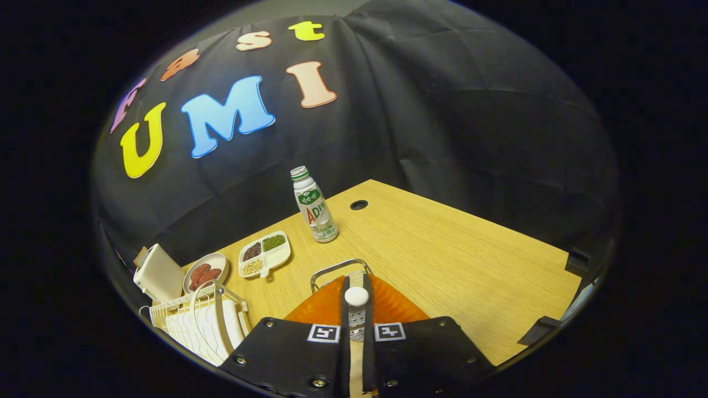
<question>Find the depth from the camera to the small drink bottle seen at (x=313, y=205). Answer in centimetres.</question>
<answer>35.5</answer>
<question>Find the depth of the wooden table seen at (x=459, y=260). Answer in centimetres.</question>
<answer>25.6</answer>
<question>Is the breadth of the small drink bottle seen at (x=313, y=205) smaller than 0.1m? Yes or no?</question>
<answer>Yes</answer>
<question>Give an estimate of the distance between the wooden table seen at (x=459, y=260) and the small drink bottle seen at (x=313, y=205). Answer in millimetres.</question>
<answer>295</answer>
